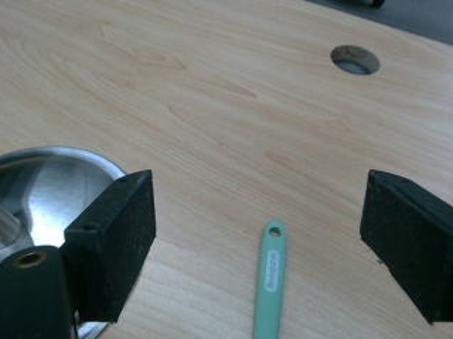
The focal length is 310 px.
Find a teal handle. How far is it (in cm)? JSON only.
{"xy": [272, 259], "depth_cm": 17.8}
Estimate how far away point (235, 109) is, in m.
0.256
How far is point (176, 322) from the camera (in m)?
0.162
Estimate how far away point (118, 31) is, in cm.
31.1
